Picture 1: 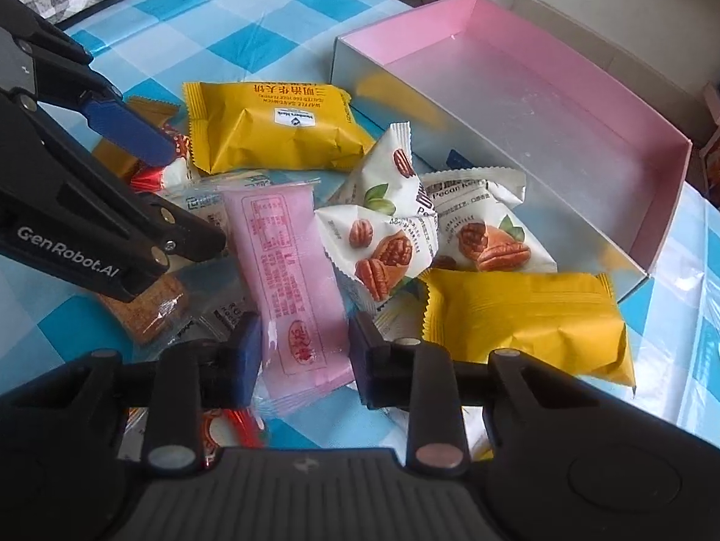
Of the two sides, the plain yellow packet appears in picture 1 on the left.
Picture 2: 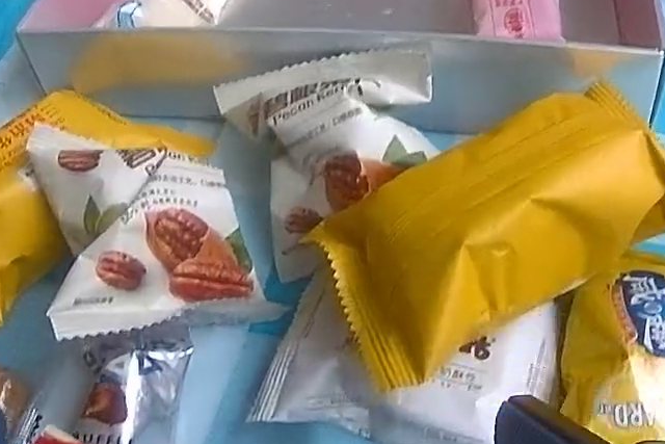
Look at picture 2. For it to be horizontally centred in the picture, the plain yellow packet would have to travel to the left.
